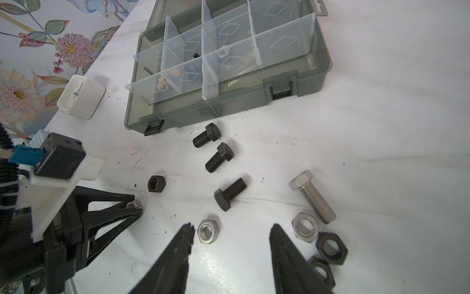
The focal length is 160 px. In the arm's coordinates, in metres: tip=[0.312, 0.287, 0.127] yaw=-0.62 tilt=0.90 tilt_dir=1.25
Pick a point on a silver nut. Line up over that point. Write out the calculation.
Silver nut: at (303, 227)
Spot straight below the gripper: (261, 220)
Offset right in the image ≈ 0.045 m
Offset up in the image ≈ -0.007 m
Image right, in the arm's axes = (cos(yaw), sin(yaw)) = (cos(-0.62), sin(-0.62)) = (0.814, -0.581)
Image up, in the arm's axes = (-sin(yaw), cos(yaw)) = (0.581, 0.814)
Move = offset right × image right + offset up × image up = 0.045 × (0.814, -0.581) + (-0.007) × (0.581, 0.814) = (0.033, -0.032) m
Target = tip + move = (0.312, 0.287) + (0.033, -0.032) = (0.345, 0.255) m
Length of the move = √(0.033² + (-0.032)²) = 0.046 m
Already lined up (within 0.02 m)? 0.046 ≥ 0.02, so no
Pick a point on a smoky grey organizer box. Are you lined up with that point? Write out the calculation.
Smoky grey organizer box: at (236, 100)
Spot straight below the gripper: (261, 220)
Offset right in the image ≈ -0.015 m
Offset up in the image ≈ 0.135 m
Image right, in the arm's axes = (cos(yaw), sin(yaw)) = (cos(-0.62), sin(-0.62)) = (0.814, -0.581)
Image up, in the arm's axes = (-sin(yaw), cos(yaw)) = (0.581, 0.814)
Move = offset right × image right + offset up × image up = -0.015 × (0.814, -0.581) + 0.135 × (0.581, 0.814) = (0.066, 0.119) m
Target = tip + move = (0.312, 0.287) + (0.066, 0.119) = (0.378, 0.406) m
Length of the move = √(0.066² + 0.119²) = 0.136 m
Lined up (within 0.02 m)? 0.136 ≥ 0.02, so no
